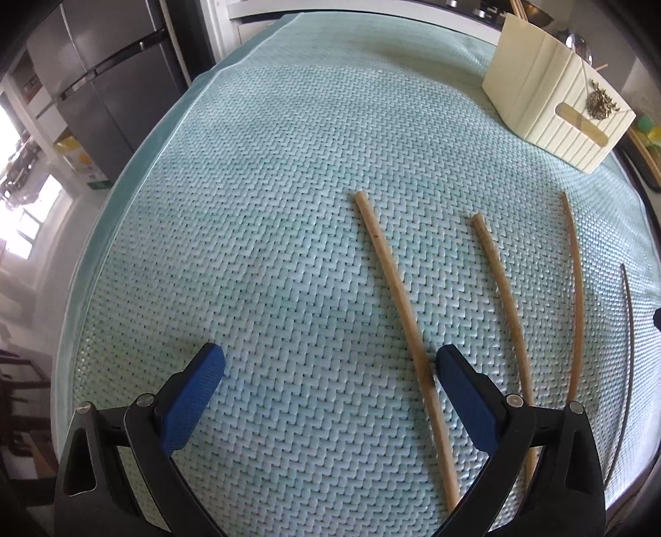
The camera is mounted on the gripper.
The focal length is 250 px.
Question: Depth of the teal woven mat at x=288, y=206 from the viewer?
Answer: 144 millimeters

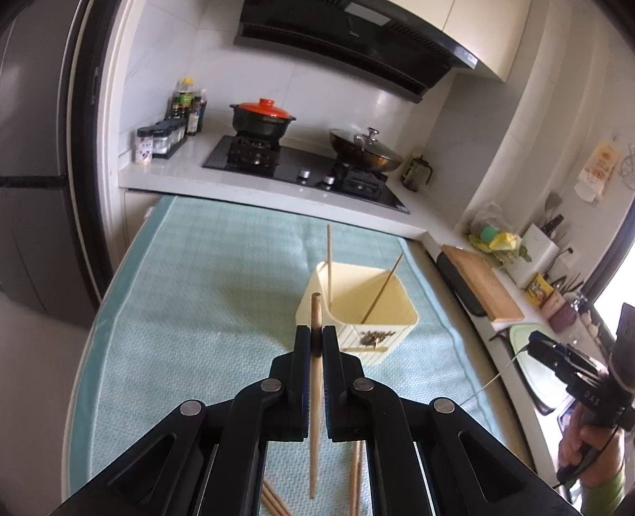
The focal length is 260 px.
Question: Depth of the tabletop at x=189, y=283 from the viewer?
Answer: 453 millimeters

